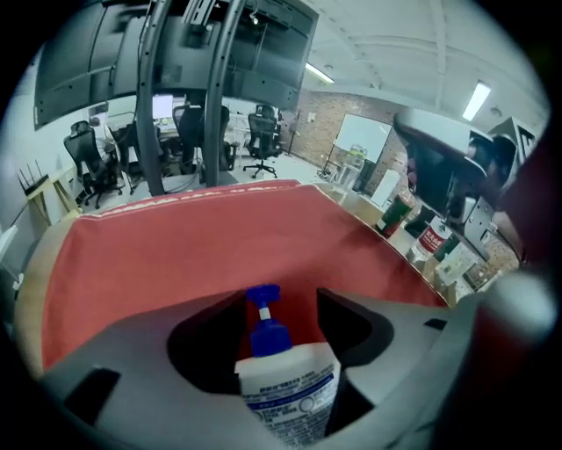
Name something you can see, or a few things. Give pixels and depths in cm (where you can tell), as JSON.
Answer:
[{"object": "blue pump cap", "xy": [270, 338]}, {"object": "red cloth", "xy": [176, 255], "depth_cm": 16.4}]

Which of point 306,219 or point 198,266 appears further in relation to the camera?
point 306,219

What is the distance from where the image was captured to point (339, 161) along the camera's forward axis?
3887mm

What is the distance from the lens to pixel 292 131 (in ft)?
15.621

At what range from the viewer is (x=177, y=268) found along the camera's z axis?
0.151 meters

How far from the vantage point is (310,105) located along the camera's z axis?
4266 mm

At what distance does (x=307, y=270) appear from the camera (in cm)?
19.1

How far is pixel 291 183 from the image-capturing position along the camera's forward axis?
0.453m

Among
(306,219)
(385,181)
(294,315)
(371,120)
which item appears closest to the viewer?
(294,315)

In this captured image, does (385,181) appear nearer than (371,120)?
No

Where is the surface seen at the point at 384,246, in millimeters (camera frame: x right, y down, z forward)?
(256, 55, 275)

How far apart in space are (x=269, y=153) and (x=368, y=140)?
282.9 cm

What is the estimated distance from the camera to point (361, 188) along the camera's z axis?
3.757 metres

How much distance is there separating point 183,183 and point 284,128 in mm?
5469

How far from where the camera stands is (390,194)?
3.369m

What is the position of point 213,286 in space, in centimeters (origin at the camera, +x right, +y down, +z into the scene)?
(-8.1, 7.8, 14.6)

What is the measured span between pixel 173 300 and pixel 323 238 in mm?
258

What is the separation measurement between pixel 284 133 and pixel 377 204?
14.262 ft
